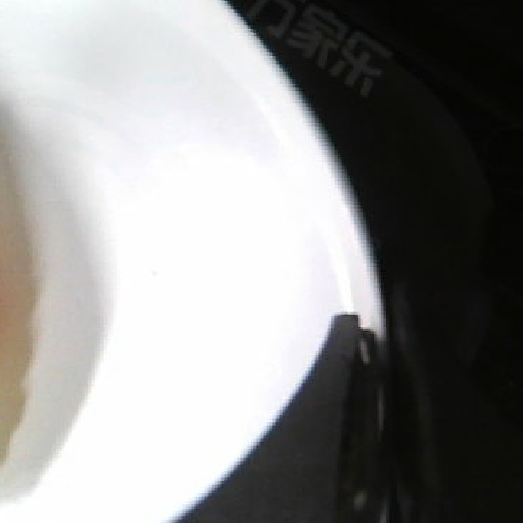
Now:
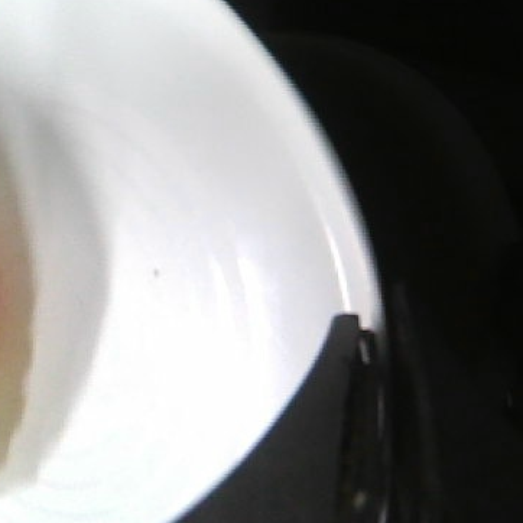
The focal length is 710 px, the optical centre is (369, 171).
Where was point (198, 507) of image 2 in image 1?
on the gripper
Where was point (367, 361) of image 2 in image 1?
on the gripper
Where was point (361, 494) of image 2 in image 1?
on the gripper
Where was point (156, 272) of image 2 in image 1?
moved
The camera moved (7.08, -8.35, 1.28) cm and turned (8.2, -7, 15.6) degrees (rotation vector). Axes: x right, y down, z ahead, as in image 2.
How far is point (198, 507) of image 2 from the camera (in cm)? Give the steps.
Same point in image 1: it moves with the camera, so can't triangulate
Depth ~ 6.6 cm
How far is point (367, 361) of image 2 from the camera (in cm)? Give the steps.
Same point in image 1: it moves with the camera, so can't triangulate
Depth ~ 9.8 cm
